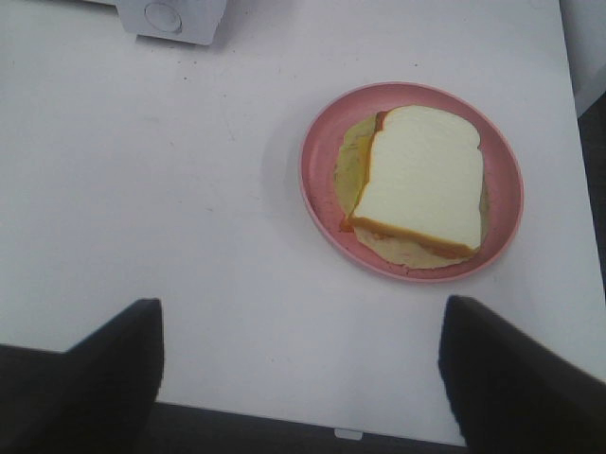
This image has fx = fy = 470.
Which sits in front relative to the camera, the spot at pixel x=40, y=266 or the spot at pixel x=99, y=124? the spot at pixel x=40, y=266
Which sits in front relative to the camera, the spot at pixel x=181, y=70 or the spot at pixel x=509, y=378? the spot at pixel x=509, y=378
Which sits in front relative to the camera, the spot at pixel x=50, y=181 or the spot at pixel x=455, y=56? the spot at pixel x=50, y=181
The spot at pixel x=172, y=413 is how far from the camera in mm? 365 millimeters
